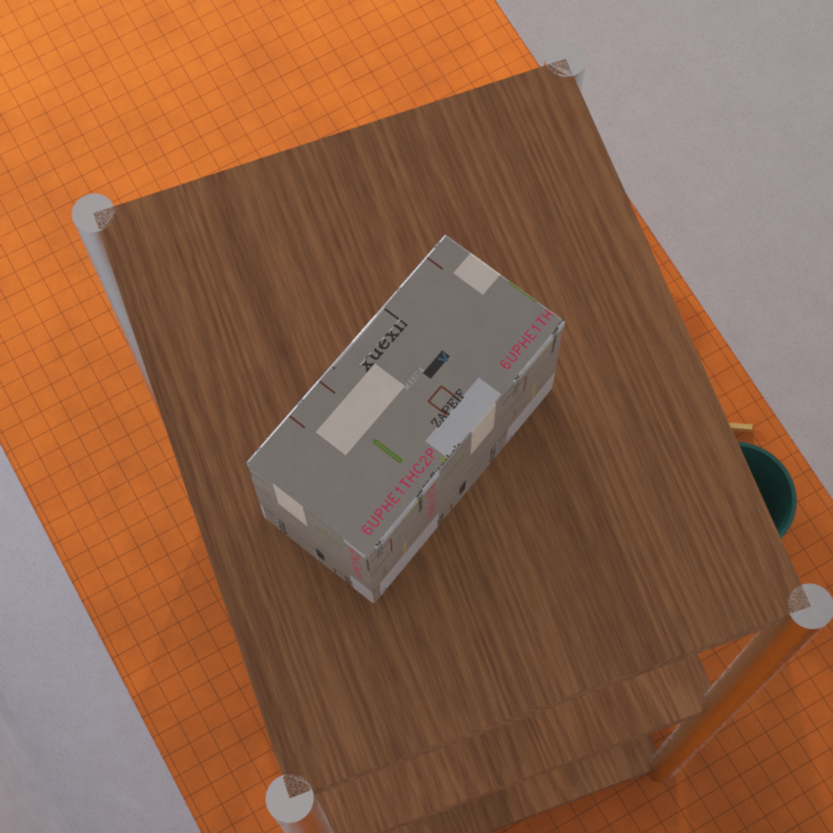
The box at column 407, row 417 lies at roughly sixty-nine centimetres from the camera.
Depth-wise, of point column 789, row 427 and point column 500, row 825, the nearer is point column 500, row 825.
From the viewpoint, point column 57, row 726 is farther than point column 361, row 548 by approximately one hundred twenty-four centimetres.
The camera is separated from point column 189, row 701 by one hundred twenty-four centimetres.
